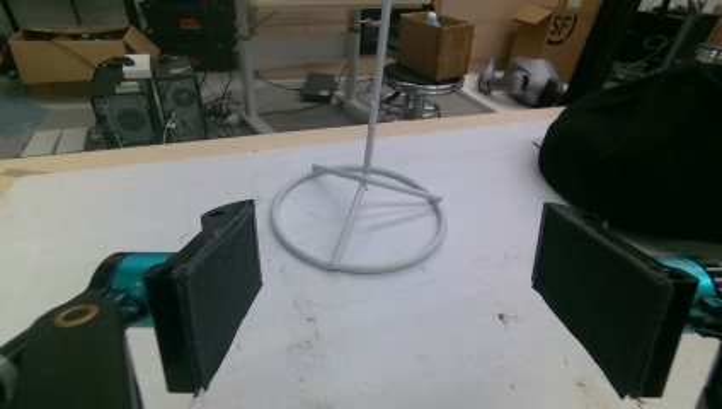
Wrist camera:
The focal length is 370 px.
(1) Give me the depth of the spot at <385, 72>. Answer in a sentence.
Solution: The spot at <385, 72> sits about 142.4cm away.
(2) Give me the depth of the spot at <334, 82>. Answer in a sentence.
Solution: The spot at <334, 82> sits about 242.4cm away.
(3) Give me the depth of the cap located at <639, 154>. Answer in a sentence.
Solution: The cap located at <639, 154> sits about 28.9cm away.
(4) Give me the depth of the spot at <97, 224>. Answer in a sentence.
Solution: The spot at <97, 224> sits about 27.0cm away.
(5) Give me the depth of the spot at <515, 91>. Answer in a sentence.
Solution: The spot at <515, 91> sits about 252.6cm away.
(6) Give me the depth of the spot at <99, 38>. Answer in a sentence.
Solution: The spot at <99, 38> sits about 207.0cm away.
(7) From the camera, how far is the spot at <358, 254>? Tell me briefly.
Solution: Roughly 26.4cm.
(8) The cap located at <639, 154> to the spot at <515, 91>, how far? Tell me briefly.
Solution: Estimated: 250.0cm.
